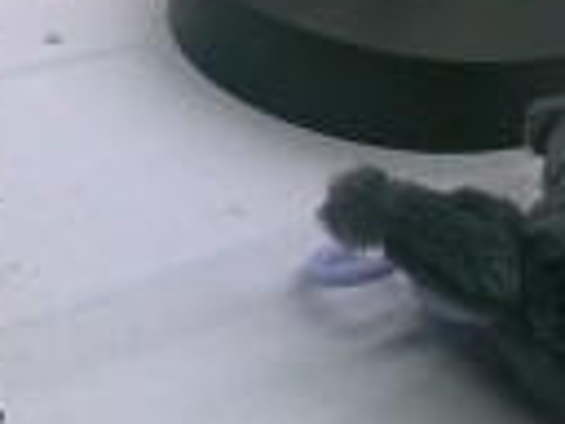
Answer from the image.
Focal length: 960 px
How much is the distance from the surface at 293,112 to the surface at 452,200, in cm? No need to be exact. Say it as you would aloud.
Answer: Ten centimetres.
For the surface at 249,271 and the surface at 112,417, how much farther from the camera is the first, in cm? No need to be exact. Say it as you would aloud.
Answer: Four centimetres.
Which is closer to where the photo was taken from, the surface at 350,68 or the surface at 452,200?
Answer: The surface at 452,200.
From the surface at 350,68, how far is the surface at 514,404, in cm? No need to be exact. Say it as you would aloud.
Answer: Eleven centimetres.
Is the surface at 377,209 or the surface at 293,112 the nearer one?
Answer: The surface at 377,209.
camera to the surface at 514,404 distance pls
(in cm) No need to be exact. Say it as you would aloud.
Answer: Twenty-one centimetres.
